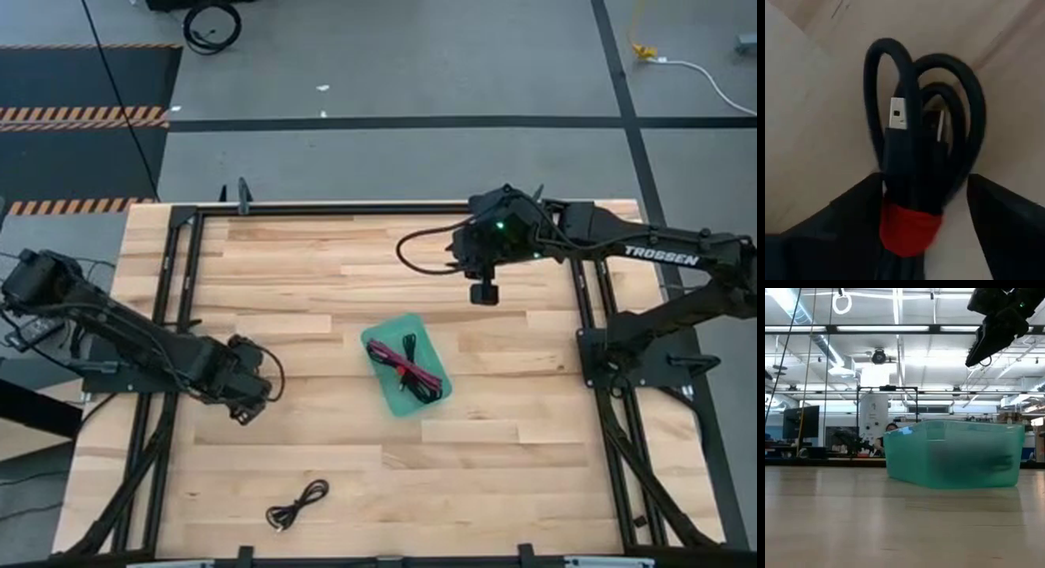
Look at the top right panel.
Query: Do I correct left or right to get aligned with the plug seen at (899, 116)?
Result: left
